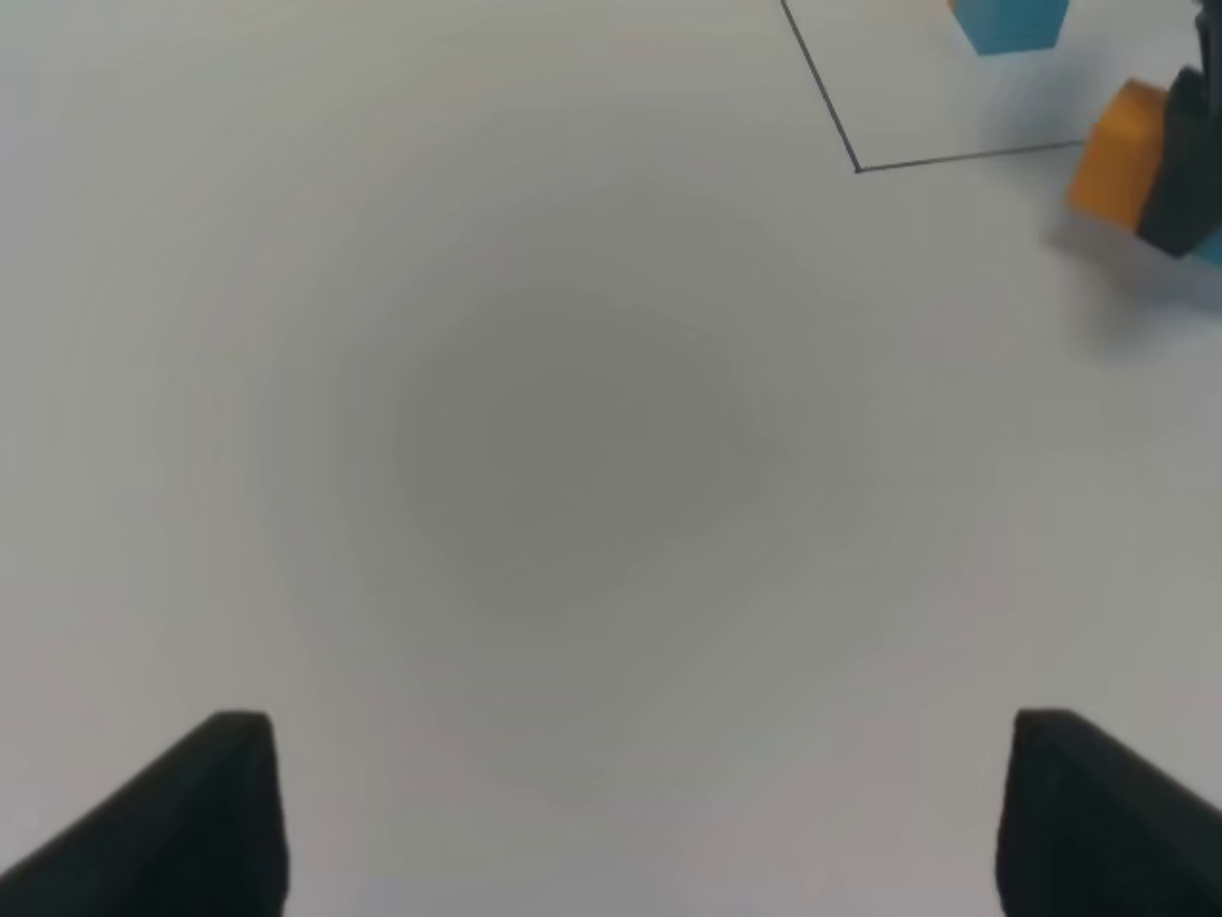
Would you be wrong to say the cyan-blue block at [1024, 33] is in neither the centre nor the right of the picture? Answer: Yes.
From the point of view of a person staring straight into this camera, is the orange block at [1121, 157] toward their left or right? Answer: Left.
